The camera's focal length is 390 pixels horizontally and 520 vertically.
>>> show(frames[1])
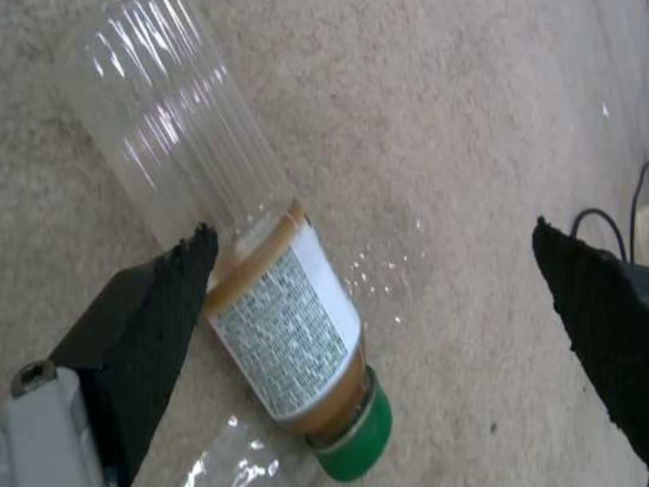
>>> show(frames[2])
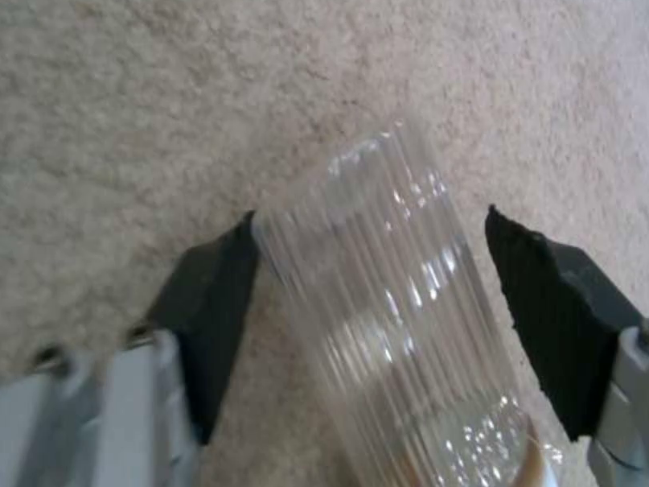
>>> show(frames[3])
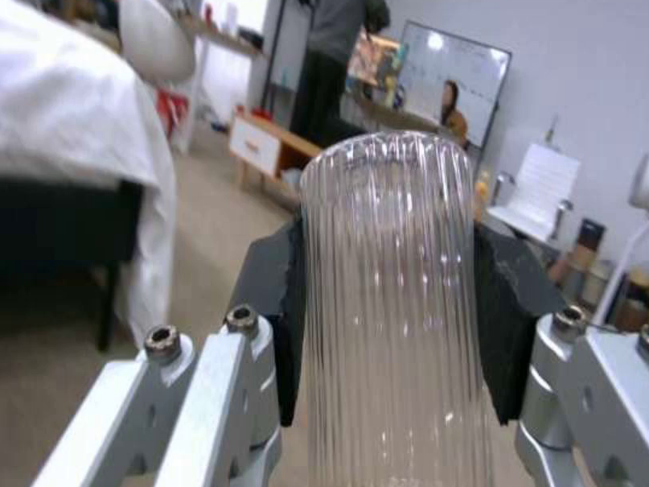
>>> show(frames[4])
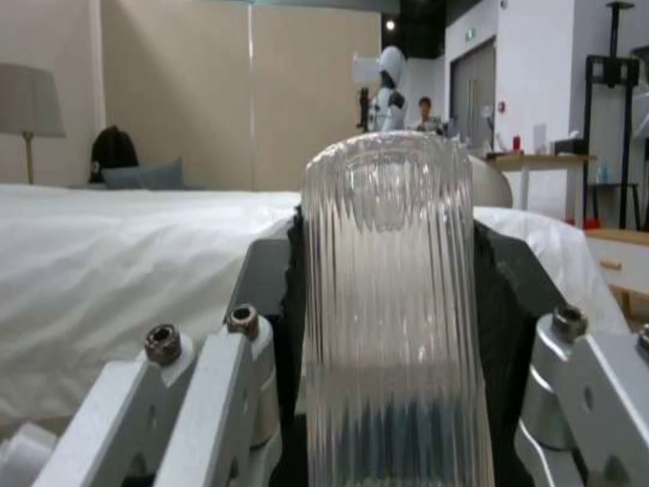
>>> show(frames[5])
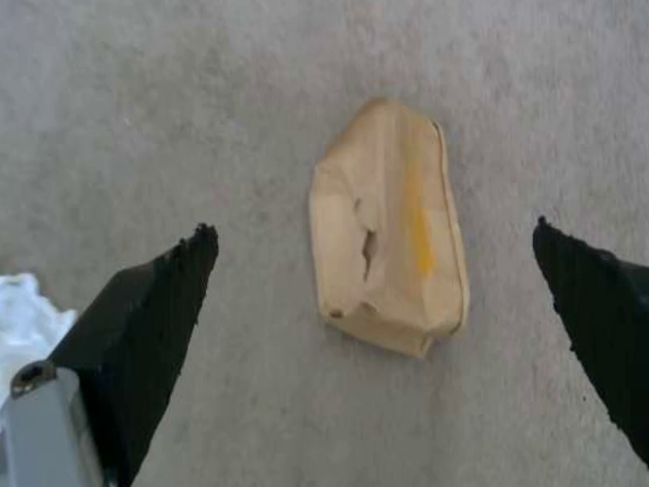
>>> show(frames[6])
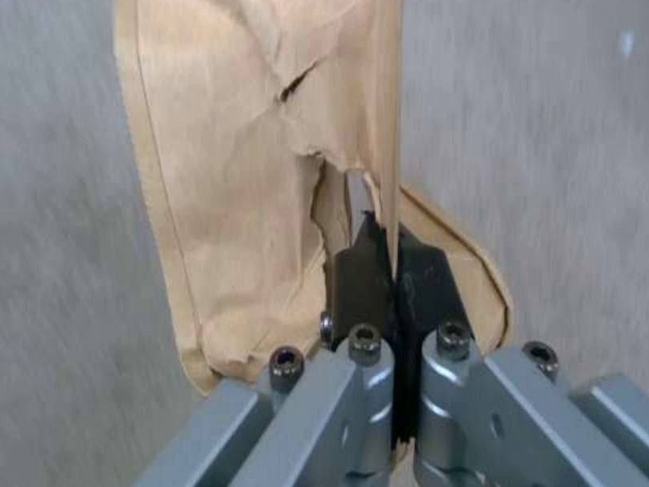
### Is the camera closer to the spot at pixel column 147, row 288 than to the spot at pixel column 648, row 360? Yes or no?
yes

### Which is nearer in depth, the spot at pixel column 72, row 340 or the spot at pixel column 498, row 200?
spot at pixel column 72, row 340

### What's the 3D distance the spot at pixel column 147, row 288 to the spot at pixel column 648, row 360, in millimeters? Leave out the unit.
517

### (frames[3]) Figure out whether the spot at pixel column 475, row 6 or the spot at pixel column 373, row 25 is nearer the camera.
spot at pixel column 373, row 25

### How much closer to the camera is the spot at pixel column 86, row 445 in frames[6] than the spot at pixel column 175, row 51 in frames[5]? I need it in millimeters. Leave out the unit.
115

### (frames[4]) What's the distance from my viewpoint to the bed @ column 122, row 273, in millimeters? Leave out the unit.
538

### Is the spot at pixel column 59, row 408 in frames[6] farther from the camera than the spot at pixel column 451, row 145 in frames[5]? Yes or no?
no

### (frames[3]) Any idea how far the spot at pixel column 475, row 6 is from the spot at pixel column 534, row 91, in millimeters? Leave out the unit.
1077

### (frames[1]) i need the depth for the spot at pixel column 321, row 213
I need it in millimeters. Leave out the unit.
237

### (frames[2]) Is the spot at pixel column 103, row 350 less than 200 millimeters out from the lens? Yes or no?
yes

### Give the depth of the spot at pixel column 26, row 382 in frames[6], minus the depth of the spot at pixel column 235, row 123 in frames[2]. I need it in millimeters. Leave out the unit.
159

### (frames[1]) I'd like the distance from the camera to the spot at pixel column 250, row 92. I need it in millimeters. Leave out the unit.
215

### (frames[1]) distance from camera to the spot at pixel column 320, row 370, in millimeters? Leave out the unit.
162

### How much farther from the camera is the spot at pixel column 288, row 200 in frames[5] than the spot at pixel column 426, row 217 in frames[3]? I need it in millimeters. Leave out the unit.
265

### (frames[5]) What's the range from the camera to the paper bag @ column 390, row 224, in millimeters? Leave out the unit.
303

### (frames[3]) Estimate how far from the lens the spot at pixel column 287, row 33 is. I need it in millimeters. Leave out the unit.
4296

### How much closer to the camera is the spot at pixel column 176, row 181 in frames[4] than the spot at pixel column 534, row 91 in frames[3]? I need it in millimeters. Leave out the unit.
682

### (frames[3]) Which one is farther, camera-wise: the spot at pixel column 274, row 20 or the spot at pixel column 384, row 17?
spot at pixel column 274, row 20

